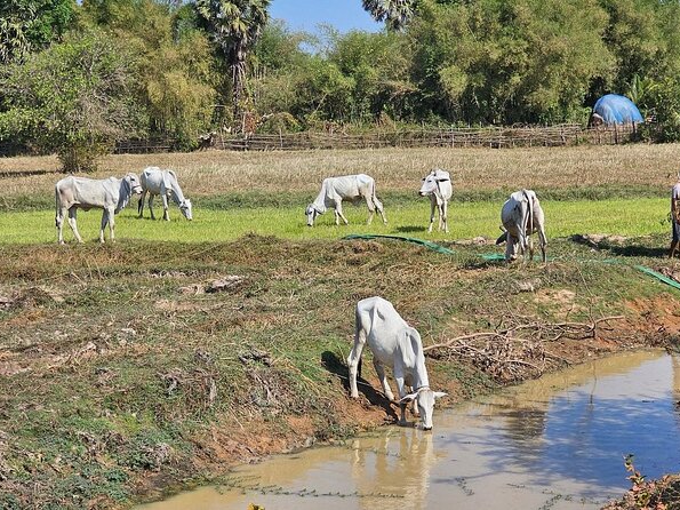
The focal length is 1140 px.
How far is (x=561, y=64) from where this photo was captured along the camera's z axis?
202ft

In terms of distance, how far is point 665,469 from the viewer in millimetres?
11109

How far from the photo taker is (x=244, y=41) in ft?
213

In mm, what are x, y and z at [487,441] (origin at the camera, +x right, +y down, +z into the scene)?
(1559, 1976, 12024)

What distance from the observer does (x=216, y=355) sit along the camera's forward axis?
12.4 m

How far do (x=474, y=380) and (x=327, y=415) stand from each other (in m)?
2.62

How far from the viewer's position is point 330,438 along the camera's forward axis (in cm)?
1203

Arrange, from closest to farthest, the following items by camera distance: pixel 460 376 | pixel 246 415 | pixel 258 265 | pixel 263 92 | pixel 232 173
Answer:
1. pixel 246 415
2. pixel 460 376
3. pixel 258 265
4. pixel 232 173
5. pixel 263 92

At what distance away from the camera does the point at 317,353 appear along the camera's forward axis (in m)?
13.3

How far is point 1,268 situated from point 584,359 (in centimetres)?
1011

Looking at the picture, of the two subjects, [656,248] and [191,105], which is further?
[191,105]

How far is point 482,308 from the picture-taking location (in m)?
16.3

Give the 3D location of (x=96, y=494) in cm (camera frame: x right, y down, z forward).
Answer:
(-208, 204, 972)

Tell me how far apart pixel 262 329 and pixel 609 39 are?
195ft

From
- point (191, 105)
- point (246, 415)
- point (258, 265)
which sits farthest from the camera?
point (191, 105)

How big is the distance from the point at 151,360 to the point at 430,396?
3.01 m

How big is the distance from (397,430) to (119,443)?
128 inches

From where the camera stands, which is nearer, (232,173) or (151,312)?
(151,312)

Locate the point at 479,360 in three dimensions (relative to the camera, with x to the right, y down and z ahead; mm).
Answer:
(1783, 1352, 14538)

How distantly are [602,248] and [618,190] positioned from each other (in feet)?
40.1

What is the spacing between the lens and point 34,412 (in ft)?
34.7

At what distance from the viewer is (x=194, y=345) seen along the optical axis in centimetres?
1308

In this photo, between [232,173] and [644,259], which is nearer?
[644,259]
